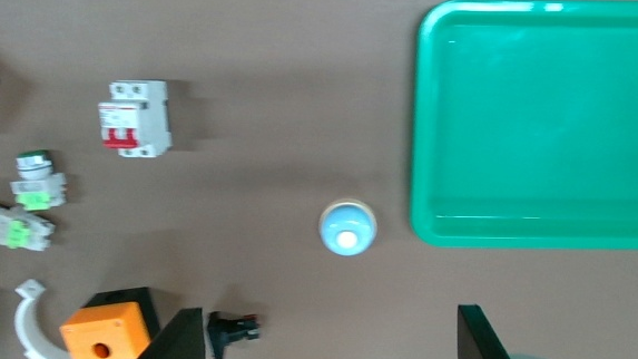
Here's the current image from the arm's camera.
Which way must you shift to be aligned with the circuit breaker: left or right?
left
How far must I push the gripper forward so the fingertips line up with the green tray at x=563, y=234? Use centimetres. Leave out the unit.
31.8
How far to the side of the end effector does the green tray lie? Use centimetres. Leave out the unit. Use signs: + is left.
-24.8
State the up/down offset of the circuit breaker from the gripper's pointing line in the end effector's frame. Use centimetres. Leave out the unit. Use signs: + is down.
-6.9
would 65 cm of forward travel leave the gripper short of the circuit breaker
no
